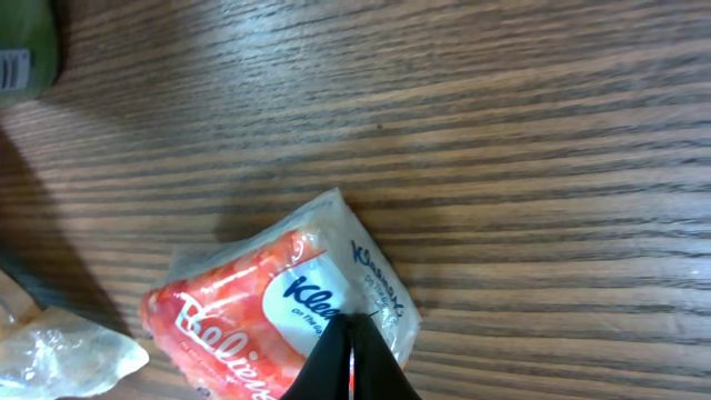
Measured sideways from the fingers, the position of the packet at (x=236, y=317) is 3 cm to the left.
